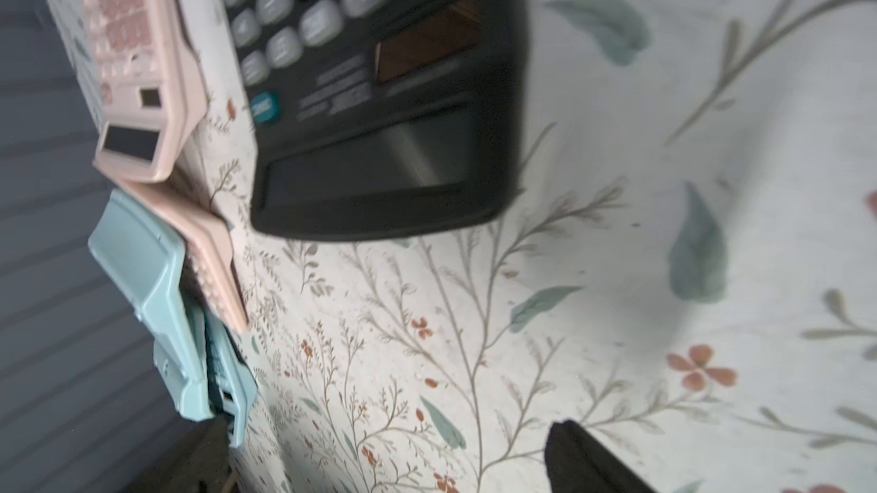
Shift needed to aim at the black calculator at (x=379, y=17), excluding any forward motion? Go 0.4 cm left and 9.5 cm up.
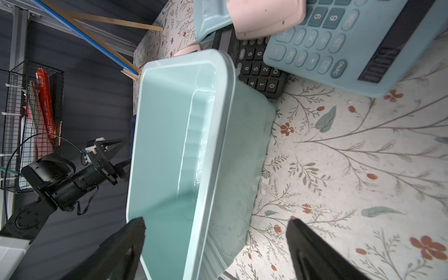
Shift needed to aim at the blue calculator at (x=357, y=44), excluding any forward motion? Go 14.1 cm right and 9.5 cm up.
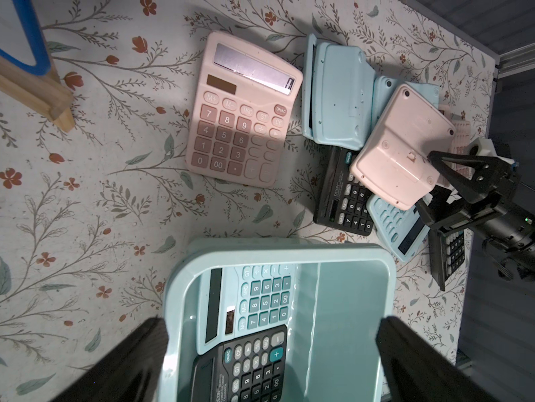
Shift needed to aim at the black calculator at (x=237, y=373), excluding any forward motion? Go 4.0 cm left and 22.3 cm down.
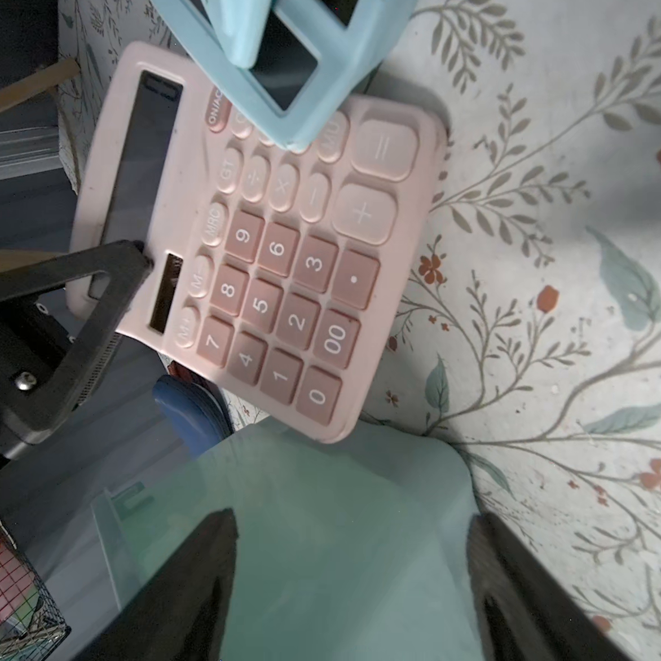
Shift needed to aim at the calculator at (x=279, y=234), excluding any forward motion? Go 3.2 cm left and 4.7 cm up.
